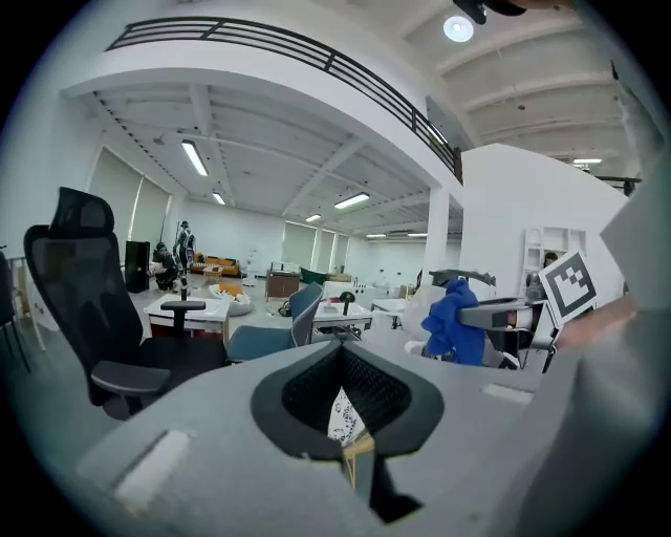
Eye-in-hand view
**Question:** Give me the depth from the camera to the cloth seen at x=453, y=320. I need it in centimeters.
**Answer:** 19.7 centimeters.

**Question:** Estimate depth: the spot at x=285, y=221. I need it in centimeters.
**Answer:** 528.2 centimeters.

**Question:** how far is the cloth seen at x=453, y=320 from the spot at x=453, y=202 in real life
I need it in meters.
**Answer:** 3.266 meters.

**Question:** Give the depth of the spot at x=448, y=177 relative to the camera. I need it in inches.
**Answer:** 84.8 inches.

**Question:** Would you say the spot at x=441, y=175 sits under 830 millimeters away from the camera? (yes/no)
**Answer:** No.

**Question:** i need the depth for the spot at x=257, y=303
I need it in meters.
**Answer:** 3.239 meters.

